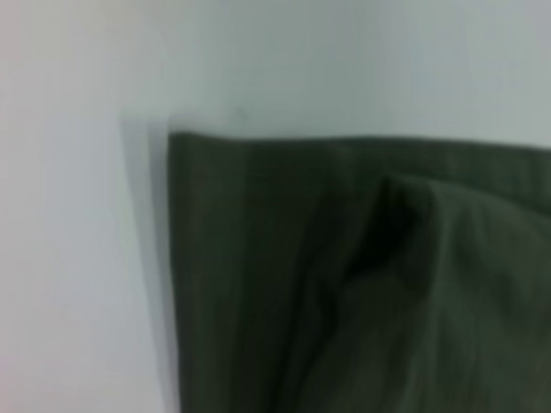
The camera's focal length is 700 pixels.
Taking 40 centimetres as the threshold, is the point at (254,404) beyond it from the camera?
No.
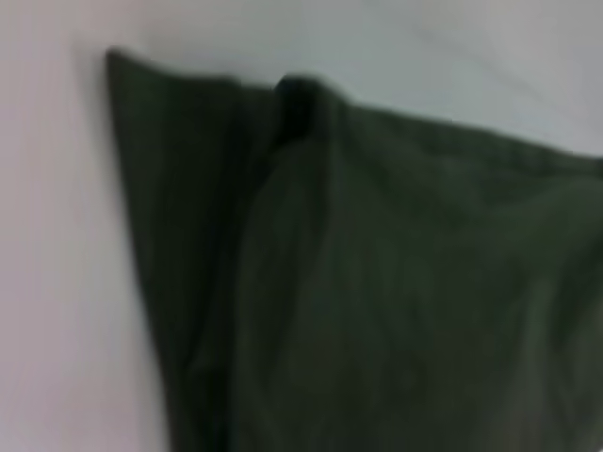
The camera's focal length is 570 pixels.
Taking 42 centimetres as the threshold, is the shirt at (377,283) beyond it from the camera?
No.
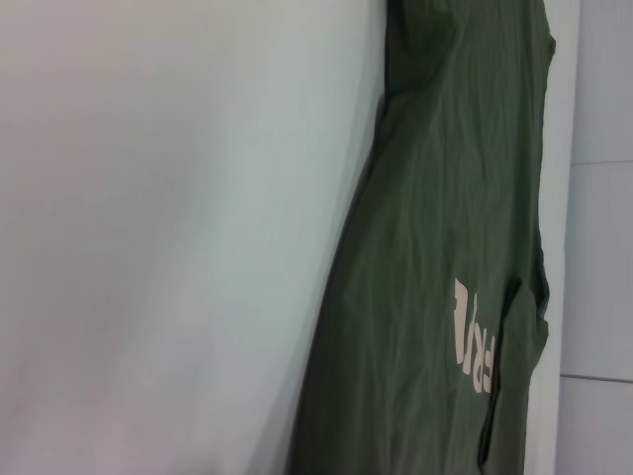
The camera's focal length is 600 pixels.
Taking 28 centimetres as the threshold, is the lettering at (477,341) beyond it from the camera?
Yes.
